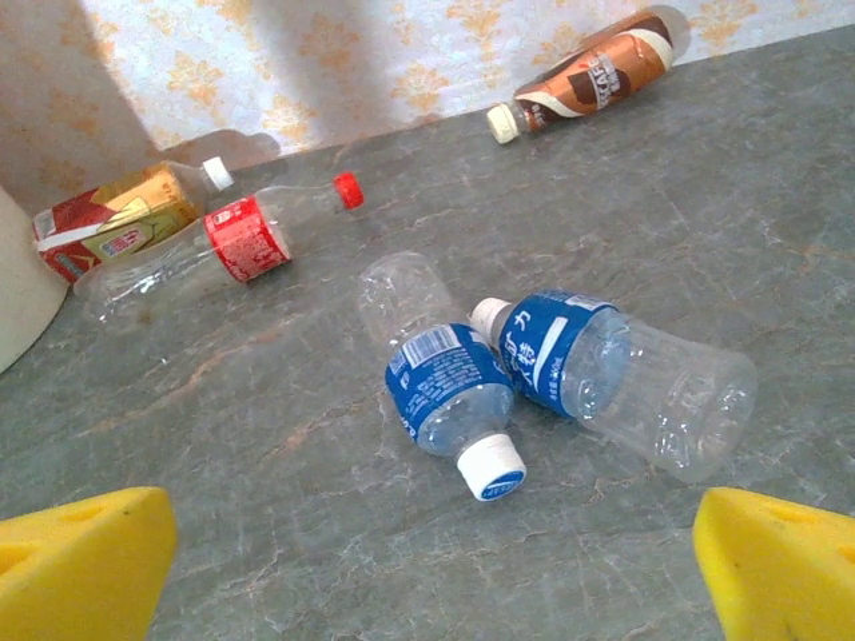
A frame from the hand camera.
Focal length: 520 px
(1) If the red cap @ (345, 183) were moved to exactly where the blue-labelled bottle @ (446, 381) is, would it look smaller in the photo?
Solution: No.
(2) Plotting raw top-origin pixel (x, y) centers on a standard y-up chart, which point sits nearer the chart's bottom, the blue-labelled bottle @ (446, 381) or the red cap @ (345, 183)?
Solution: The red cap.
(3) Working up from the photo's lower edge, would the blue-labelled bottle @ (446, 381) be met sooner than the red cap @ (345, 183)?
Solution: Yes.
